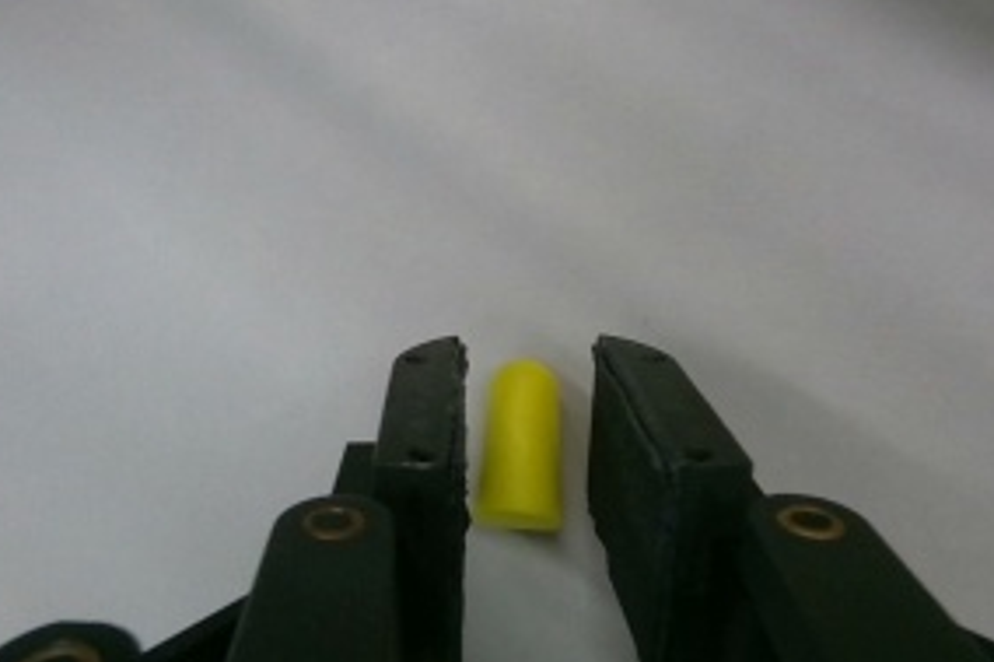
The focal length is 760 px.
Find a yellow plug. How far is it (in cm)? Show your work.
Position in the image: (523, 450)
Endpoints: (518, 362), (518, 530)
Apparent size = 530 - 362 = 168 px
Real size ≈ 2.4 cm
Depth = focal length · real size / apparent size = 760 · 2.4 / 168 = 10.9 cm
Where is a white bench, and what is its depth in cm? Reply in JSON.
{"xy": [78, 197], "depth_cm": 14.3}
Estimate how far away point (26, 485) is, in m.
0.124
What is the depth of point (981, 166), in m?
0.125
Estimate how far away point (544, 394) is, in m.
0.104
